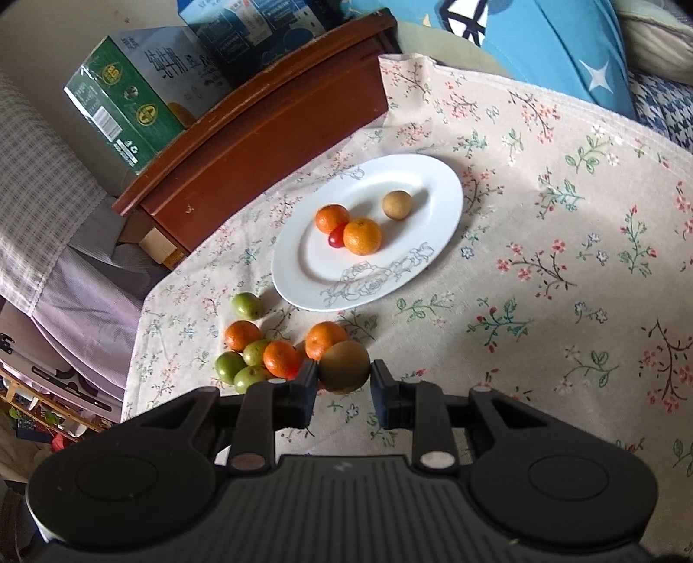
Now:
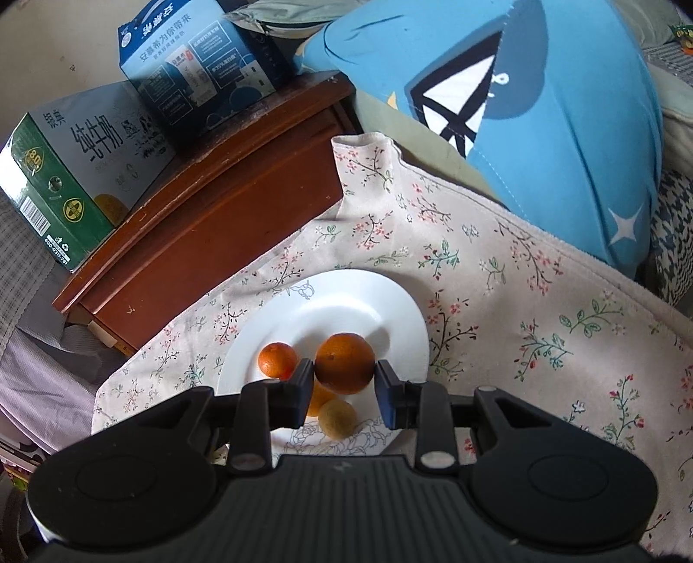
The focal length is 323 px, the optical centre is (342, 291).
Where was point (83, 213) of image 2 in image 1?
[156, 117]
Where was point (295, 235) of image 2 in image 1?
[346, 141]
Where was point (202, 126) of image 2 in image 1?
[257, 62]
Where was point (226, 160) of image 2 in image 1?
[289, 72]
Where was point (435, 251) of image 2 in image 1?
[467, 140]
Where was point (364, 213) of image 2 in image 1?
[407, 122]
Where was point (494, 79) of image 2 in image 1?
out of view
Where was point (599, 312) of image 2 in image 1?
[594, 146]
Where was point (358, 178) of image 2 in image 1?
[401, 89]
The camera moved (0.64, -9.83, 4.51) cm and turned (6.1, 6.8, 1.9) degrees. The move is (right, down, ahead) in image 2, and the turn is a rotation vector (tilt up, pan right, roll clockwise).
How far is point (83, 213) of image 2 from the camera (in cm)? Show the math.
In image 1: (156, 117)
Lens distortion: too large to triangulate
Depth by eye ≈ 27.9 cm
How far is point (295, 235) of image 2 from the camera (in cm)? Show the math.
In image 1: (346, 141)
Lens distortion: too large to triangulate
Depth by eye ≈ 40.6 cm
